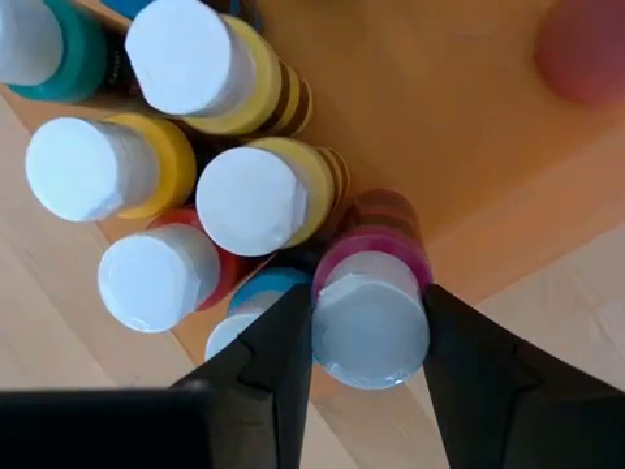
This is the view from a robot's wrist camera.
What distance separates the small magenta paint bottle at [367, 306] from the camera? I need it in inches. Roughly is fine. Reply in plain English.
4 inches from the camera.

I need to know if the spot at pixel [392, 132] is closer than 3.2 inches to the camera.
No

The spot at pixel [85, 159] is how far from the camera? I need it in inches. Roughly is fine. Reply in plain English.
Close to 4 inches.

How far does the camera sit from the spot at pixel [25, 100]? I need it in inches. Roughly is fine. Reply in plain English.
Maybe 9 inches.

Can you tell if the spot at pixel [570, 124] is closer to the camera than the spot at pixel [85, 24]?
No

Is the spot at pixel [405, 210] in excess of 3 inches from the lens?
Yes

